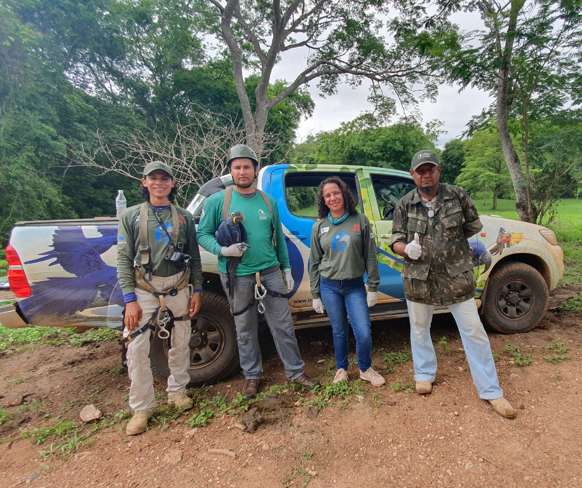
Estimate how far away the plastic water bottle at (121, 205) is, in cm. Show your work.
Opposite edges: (118, 190), (119, 218)
Actual size: about 28.9 cm
Apparent size = sqrt((119 - 118)^2 + (218 - 190)^2) = 28 px
Focal length: about 320 px
Depth = focal length * actual size / apparent size = 320 * 28.9 / 28 = 330.3 cm
